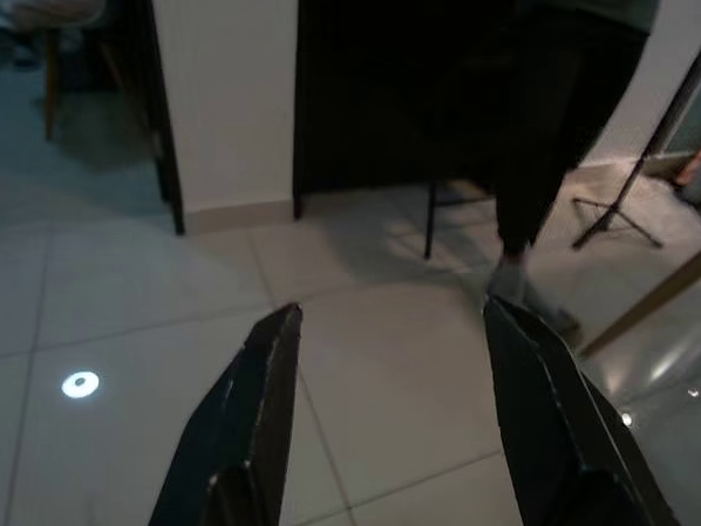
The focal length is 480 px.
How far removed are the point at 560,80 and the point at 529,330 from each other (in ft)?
3.310

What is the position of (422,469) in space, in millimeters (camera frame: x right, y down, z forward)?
(138, 397, 919)

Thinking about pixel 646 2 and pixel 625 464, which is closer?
pixel 625 464

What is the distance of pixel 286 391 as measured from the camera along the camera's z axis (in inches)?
3.67

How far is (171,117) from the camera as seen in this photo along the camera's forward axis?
3.668ft

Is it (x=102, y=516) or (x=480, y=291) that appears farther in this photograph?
(x=480, y=291)

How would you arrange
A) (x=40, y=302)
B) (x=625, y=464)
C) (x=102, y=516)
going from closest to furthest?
1. (x=625, y=464)
2. (x=102, y=516)
3. (x=40, y=302)

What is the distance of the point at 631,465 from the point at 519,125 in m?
1.021

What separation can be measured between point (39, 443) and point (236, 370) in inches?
39.71

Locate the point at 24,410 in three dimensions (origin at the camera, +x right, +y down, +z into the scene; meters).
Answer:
(-0.619, 0.280, 0.907)

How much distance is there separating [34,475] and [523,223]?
109.1 cm

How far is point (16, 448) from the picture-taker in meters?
0.864

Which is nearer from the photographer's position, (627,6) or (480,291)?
(627,6)

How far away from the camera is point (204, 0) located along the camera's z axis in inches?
38.49

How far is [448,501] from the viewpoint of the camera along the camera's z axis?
34.72 inches

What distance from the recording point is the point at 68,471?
84.9cm

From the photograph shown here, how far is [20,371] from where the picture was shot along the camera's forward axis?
3.146 ft

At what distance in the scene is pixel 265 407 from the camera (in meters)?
0.077

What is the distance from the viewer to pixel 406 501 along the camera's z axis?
0.874 m

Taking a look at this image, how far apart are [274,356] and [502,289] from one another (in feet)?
3.981

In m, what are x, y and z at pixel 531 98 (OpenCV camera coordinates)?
(0.368, -0.334, 0.960)

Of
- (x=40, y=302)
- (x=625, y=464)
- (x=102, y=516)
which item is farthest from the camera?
(x=40, y=302)

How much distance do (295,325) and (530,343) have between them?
0.047 metres
